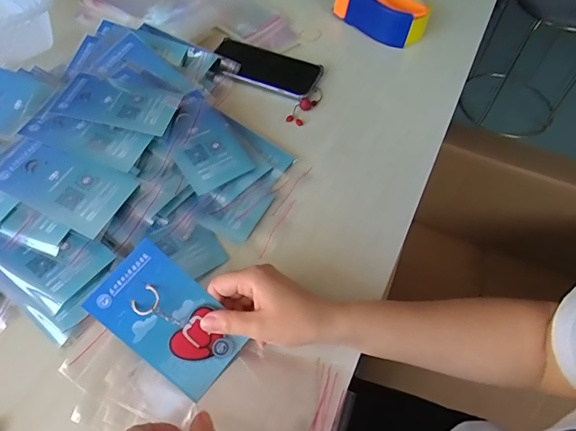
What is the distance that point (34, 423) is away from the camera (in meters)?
0.38

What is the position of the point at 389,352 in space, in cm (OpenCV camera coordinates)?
(9.4, 12.6, 39.8)

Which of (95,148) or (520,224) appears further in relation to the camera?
(520,224)

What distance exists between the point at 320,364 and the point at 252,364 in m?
0.07

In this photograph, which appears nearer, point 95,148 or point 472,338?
point 472,338

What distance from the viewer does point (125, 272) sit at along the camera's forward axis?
0.38 metres

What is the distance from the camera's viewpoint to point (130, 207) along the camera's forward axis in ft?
1.51

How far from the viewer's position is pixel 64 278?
0.42 meters

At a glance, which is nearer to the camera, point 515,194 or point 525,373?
point 525,373

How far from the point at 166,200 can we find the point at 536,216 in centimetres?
100.0

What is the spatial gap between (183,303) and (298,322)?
10.8 centimetres

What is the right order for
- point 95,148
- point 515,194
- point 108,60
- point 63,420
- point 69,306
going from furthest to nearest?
point 515,194 > point 108,60 > point 95,148 > point 69,306 > point 63,420

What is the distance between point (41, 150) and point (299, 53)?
403 mm

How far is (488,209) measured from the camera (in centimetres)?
114.2

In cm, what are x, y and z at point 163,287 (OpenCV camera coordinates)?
(-11.4, 6.5, 38.6)

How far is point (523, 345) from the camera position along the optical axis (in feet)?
1.27

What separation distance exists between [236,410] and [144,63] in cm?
44.1

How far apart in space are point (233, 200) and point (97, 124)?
18.1 cm

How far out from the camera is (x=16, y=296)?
418 millimetres

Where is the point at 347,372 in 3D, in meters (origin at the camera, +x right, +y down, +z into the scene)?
(0.055, 0.147, 0.404)

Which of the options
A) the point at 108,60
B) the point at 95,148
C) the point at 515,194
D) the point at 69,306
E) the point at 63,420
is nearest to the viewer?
the point at 63,420

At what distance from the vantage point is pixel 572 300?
375mm

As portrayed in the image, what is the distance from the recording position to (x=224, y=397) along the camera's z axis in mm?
391
